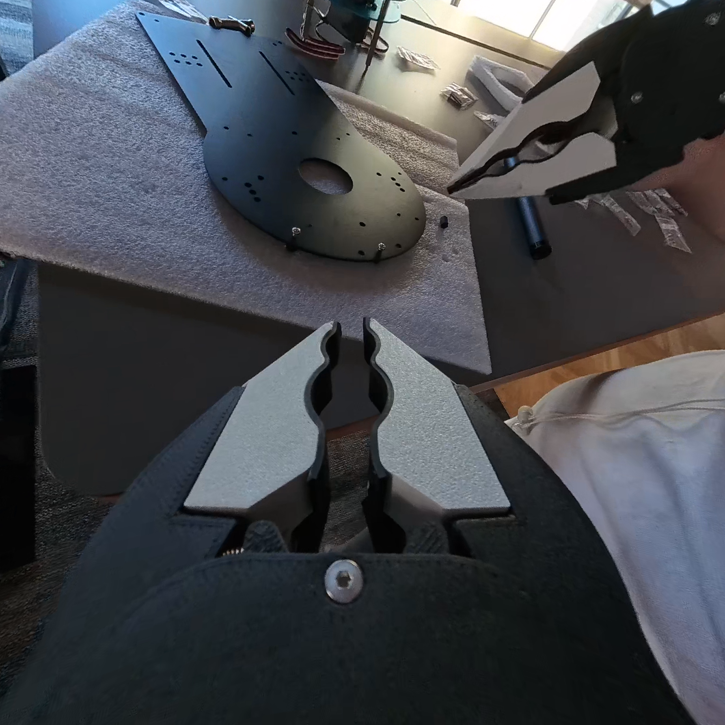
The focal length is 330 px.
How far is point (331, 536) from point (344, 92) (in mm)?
1136

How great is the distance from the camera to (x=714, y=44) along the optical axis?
0.589 ft

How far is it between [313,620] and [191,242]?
0.595ft

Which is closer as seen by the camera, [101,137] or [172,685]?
[172,685]

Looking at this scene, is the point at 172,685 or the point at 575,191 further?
the point at 575,191

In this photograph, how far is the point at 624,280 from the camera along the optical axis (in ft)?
1.130

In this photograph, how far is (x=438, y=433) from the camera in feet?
0.266

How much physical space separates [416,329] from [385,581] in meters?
0.164

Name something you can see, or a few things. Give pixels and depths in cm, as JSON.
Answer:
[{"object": "flat black perforated metal plate", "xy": [302, 153], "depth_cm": 23.3}, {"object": "dark desk", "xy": [597, 284], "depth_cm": 31.9}, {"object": "grey foam sheet", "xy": [91, 166], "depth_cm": 17.0}, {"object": "dark blue cylindrical handle", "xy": [531, 229], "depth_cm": 30.3}, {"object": "small black cylindrical spacer", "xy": [443, 221], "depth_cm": 26.0}]

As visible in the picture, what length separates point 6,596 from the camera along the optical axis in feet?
2.561

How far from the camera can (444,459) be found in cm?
7.5

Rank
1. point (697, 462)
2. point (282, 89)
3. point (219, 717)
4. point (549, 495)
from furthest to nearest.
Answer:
point (282, 89)
point (697, 462)
point (549, 495)
point (219, 717)

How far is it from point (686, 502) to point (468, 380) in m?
0.118

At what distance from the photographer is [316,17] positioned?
1.236ft

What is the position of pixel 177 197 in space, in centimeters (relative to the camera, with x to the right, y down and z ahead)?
(-10.6, -9.5, 18.1)

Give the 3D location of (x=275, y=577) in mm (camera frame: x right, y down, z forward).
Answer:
(-14, 33, 51)

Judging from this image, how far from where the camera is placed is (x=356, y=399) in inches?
6.66

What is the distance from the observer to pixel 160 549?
5.8cm
